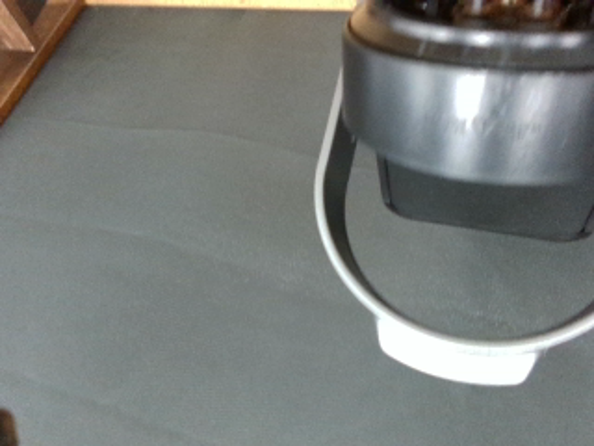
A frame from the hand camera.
The camera's distance to the surface at 225,26 is greater than its distance to the surface at 464,359 by 18.3in.
The camera's distance to the surface at 318,64 is greater than its distance to the surface at 414,140 by 17.0in.
The camera's distance to the surface at 279,359 is greater than its distance to the surface at 333,235 by 8.9in.
The range from the camera to the surface at 368,138 is 7.1in.
The distance of the surface at 464,359 from the surface at 318,64 is about 18.0in.
